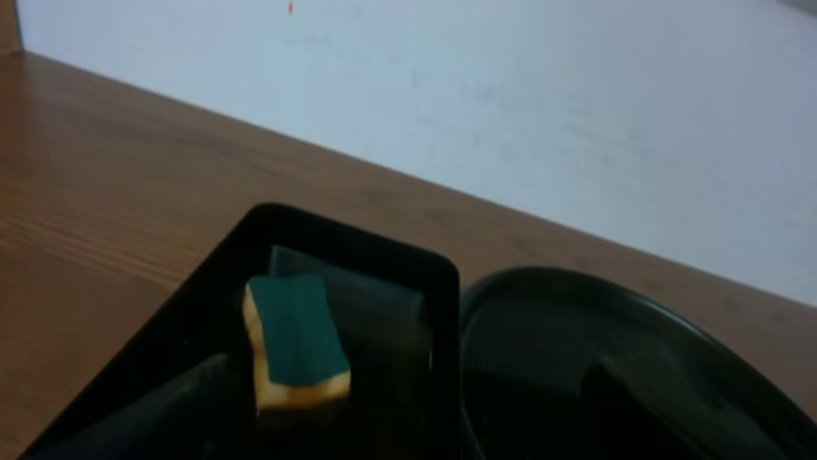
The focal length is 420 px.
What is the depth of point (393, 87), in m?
0.573
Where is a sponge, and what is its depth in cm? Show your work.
Position in the image: (301, 375)
Edges: (253, 346), (336, 334)
Span in pixels = sqrt((336 - 253)^2 + (346 - 334)^2) = 84 px
True span: about 5.1 cm
Distance = focal length * true span / span in pixels = 420 * 5.1 / 84 = 25.5 cm
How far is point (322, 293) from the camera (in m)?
0.301
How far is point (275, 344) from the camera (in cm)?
25.2
